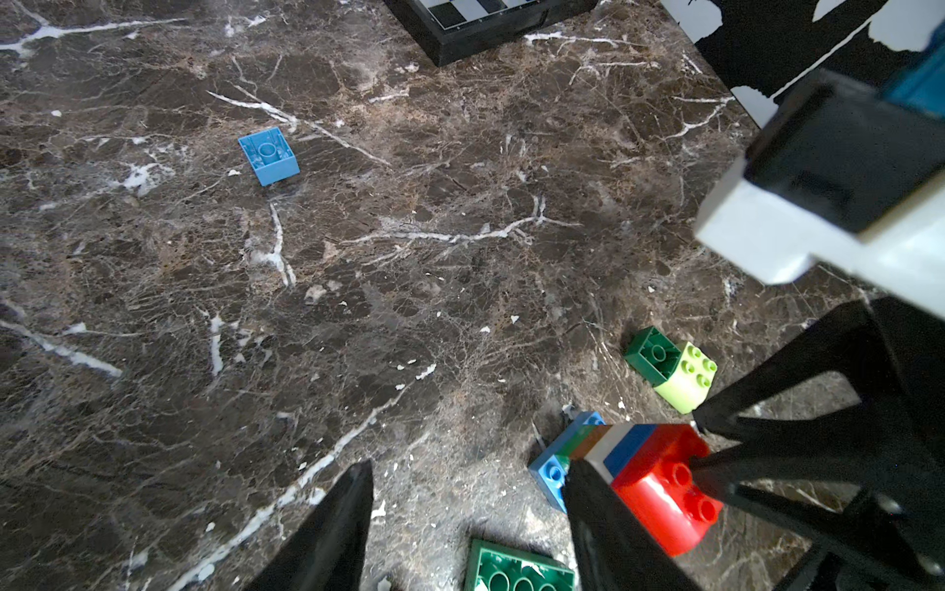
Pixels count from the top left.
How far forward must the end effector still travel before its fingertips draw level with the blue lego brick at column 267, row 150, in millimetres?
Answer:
Roughly 226mm.
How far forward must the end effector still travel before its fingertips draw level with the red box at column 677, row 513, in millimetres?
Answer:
Roughly 27mm.
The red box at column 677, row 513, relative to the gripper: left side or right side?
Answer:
Right.
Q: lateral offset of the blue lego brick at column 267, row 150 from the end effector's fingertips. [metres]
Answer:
Left by 0.161m.
